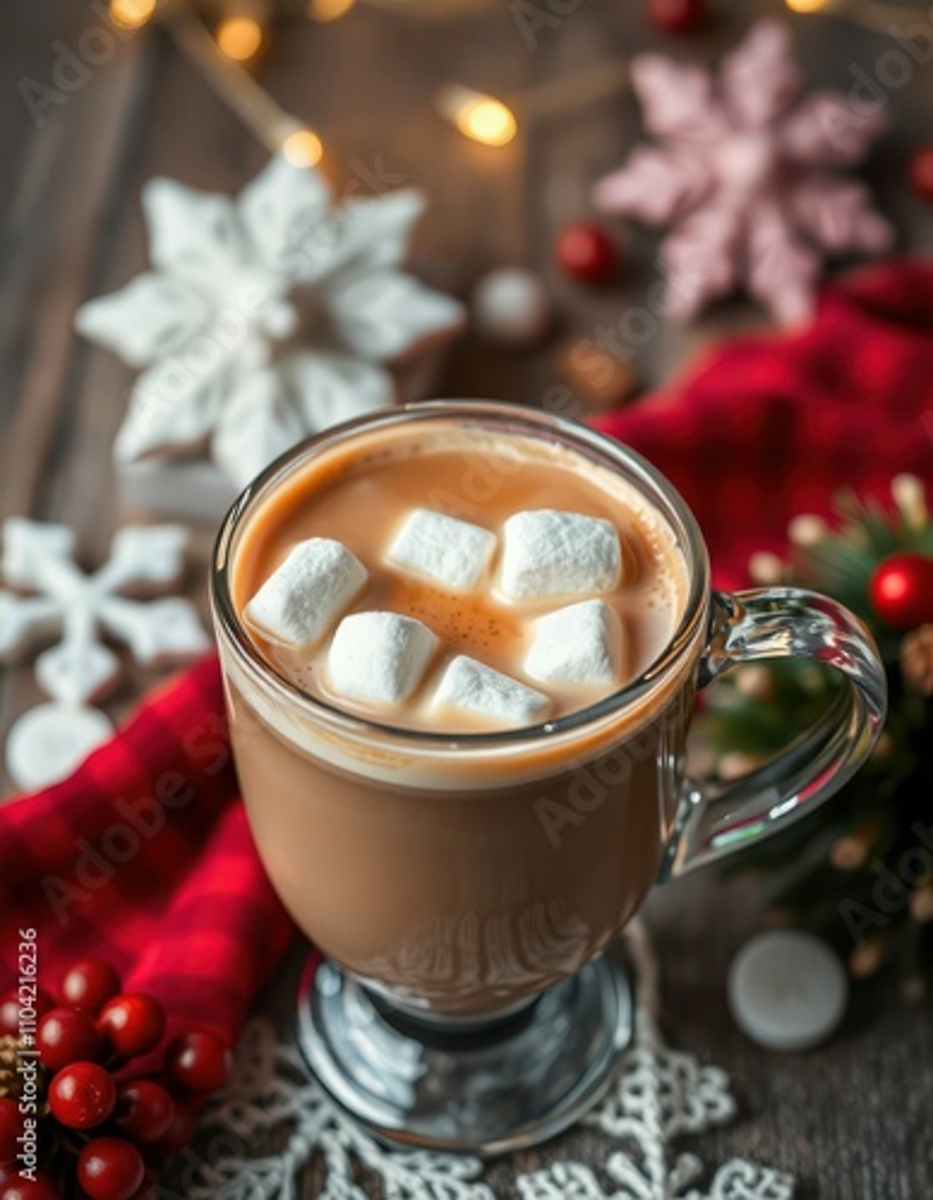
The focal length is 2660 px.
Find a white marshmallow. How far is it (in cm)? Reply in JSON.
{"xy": [557, 555], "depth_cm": 44.6}
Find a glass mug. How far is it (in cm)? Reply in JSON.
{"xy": [507, 834], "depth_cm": 43.2}
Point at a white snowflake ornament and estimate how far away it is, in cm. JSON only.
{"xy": [265, 318], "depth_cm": 58.0}
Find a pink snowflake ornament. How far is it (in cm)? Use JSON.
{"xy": [747, 176], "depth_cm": 63.3}
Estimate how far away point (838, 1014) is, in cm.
49.7
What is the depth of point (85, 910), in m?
0.506
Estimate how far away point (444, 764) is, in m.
0.418
